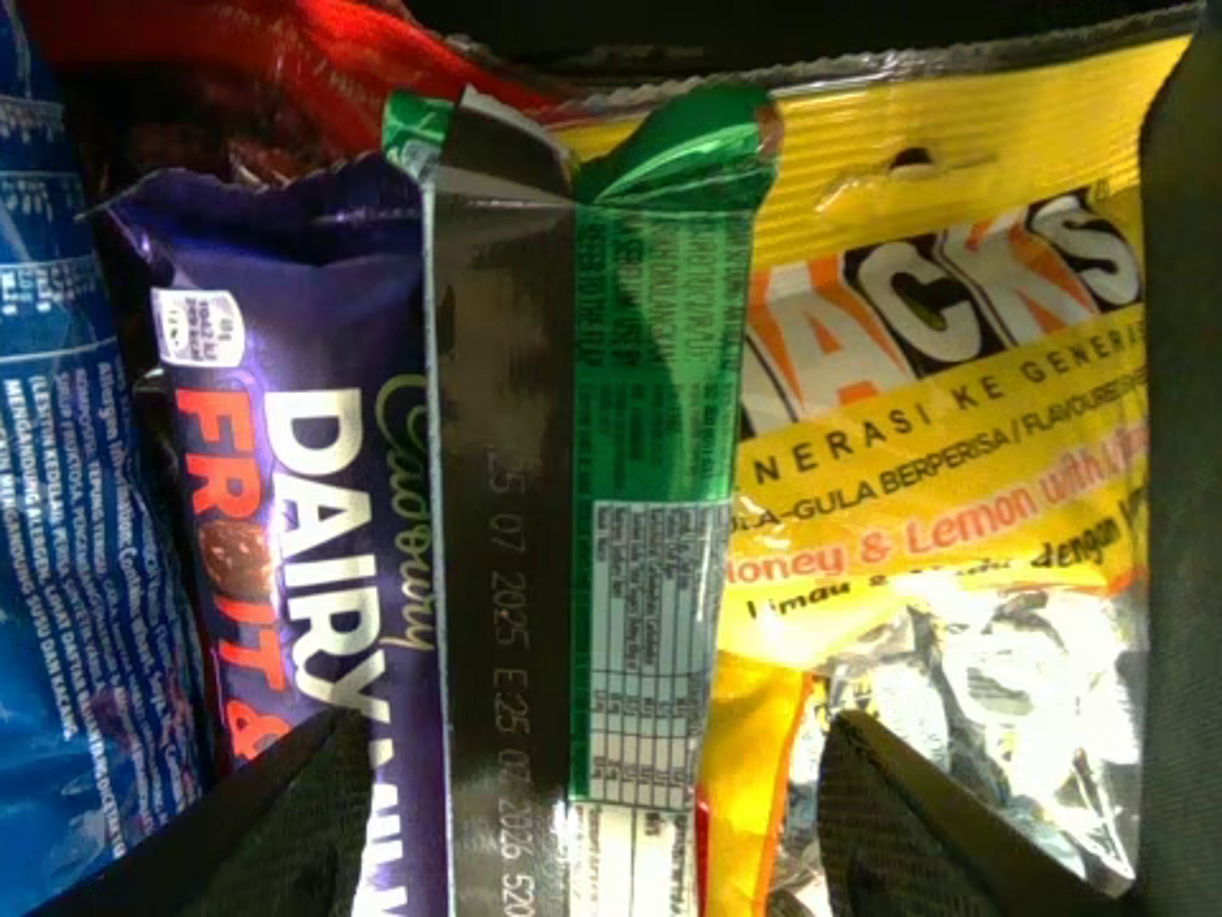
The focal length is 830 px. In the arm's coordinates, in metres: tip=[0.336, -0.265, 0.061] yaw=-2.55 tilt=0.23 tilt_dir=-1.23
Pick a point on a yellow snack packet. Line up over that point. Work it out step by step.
Yellow snack packet: pixel (933, 599)
Spot straight below the gripper: (577, 752)
Offset right in the picture ≈ 0.051 m
Offset up in the picture ≈ 0.009 m
Picture right, in the arm's axes = (cos(yaw), sin(yaw)) = (cos(-2.55), sin(-2.55)) = (-0.830, -0.558)
Picture up, in the arm's axes = (-sin(yaw), cos(yaw)) = (0.558, -0.830)
Move = offset right × picture right + offset up × picture up = 0.051 × (-0.830, -0.558) + 0.009 × (0.558, -0.830) = (-0.037, -0.036) m
Goal = tip + move = (0.336, -0.265) + (-0.037, -0.036) = (0.299, -0.301) m
Distance to move = √((-0.037)² + (-0.036)²) = 0.052 m
Lined up already (within 0.02 m)? 0.052 ≥ 0.02, so no
